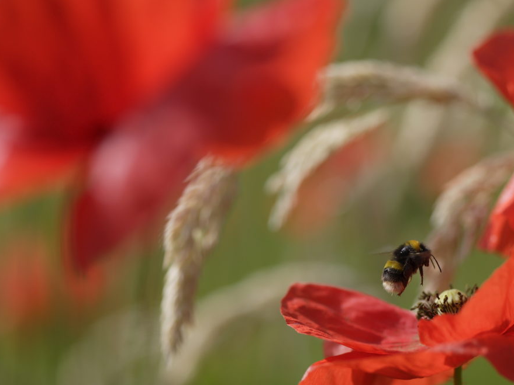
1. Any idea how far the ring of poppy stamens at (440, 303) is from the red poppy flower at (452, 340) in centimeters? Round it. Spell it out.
three centimetres
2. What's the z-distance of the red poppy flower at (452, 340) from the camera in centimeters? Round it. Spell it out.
twenty-five centimetres
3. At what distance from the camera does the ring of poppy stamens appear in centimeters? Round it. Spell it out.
twenty-eight centimetres
